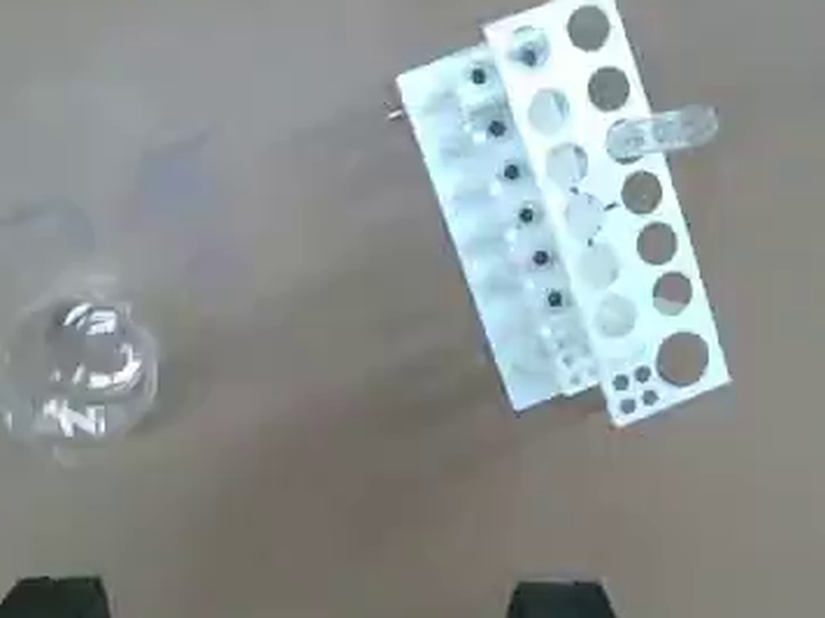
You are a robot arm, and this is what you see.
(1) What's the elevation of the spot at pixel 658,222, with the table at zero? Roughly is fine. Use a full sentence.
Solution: Measured up from the table, the spot at pixel 658,222 is at 10cm.
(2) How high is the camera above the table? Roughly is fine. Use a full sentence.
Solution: The camera is 53cm above the table.
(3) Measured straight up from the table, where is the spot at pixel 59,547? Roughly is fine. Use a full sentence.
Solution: Relative to the table, the height of the spot at pixel 59,547 is 0cm.
